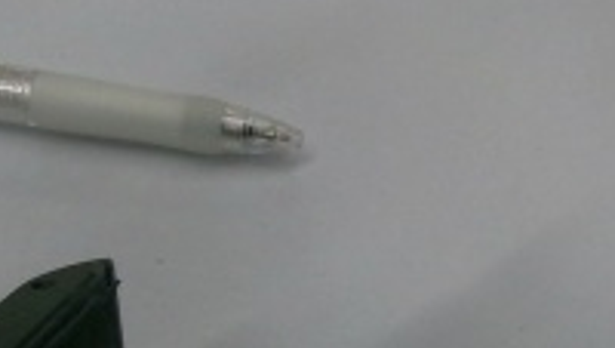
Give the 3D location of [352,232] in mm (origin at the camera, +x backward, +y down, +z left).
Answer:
(-134, 12, -9)

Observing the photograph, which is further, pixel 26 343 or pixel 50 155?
pixel 50 155

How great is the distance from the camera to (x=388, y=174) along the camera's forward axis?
142 millimetres

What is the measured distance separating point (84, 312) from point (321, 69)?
0.091 metres

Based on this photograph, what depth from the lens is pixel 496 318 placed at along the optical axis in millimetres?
124

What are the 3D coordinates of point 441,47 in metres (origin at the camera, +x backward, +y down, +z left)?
(-0.162, -0.030, -0.032)

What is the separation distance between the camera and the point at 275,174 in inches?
5.54

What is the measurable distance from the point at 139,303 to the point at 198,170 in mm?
31

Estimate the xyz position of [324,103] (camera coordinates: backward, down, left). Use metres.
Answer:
(-0.151, -0.015, -0.004)

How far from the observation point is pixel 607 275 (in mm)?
130

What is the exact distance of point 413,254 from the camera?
0.431 ft

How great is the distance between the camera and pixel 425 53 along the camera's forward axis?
0.527 ft

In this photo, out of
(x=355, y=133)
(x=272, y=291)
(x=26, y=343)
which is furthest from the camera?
(x=355, y=133)

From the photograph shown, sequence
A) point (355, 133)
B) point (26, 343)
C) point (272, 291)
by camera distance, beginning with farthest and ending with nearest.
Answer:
point (355, 133)
point (272, 291)
point (26, 343)

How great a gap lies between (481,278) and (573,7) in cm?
8.3

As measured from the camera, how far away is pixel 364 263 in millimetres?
130

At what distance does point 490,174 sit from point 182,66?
2.87 inches

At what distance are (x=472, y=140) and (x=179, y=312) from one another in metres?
0.073

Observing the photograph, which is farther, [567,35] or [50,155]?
[567,35]

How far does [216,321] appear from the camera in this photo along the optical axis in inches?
4.81

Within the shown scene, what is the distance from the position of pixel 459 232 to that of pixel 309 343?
39 mm

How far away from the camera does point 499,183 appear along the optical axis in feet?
0.464

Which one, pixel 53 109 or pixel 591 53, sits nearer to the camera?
pixel 53 109
